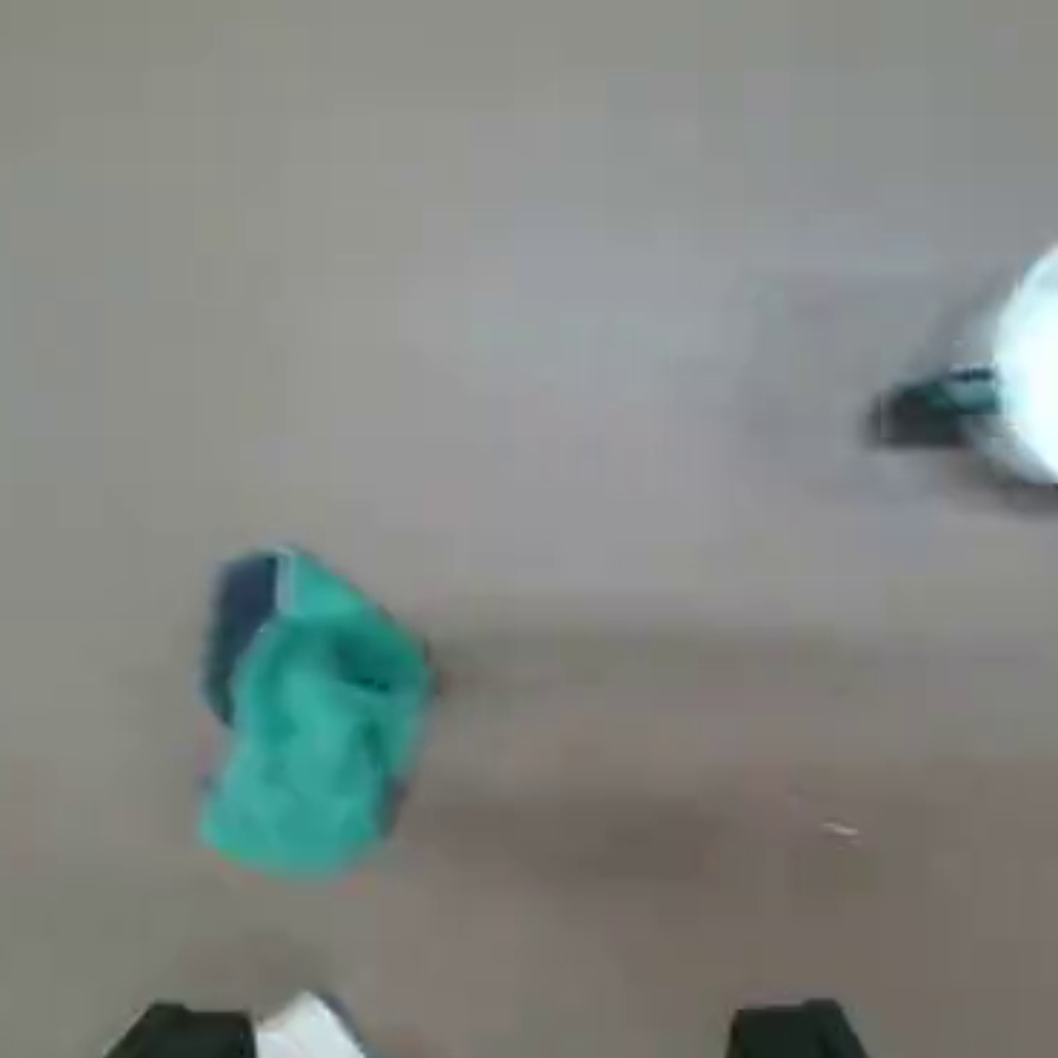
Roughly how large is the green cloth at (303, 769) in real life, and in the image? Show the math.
Physical size ≈ 12.5 cm
Endpoints: (266, 868), (368, 598)
Size in the image = √((368 - 266)² + (868 - 598)²) = 289 px
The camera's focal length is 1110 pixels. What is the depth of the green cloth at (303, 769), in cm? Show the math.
Depth = focal length × physical size / size in the image = 1110 × 12.5 / 289 = 48.0 cm
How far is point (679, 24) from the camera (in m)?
0.44
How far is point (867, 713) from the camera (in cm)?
48.5
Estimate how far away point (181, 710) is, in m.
0.50
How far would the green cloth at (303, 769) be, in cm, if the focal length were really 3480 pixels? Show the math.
Depth = focal length × physical size / size in the image = 3480 × 12.5 / 289 = 150.5 cm
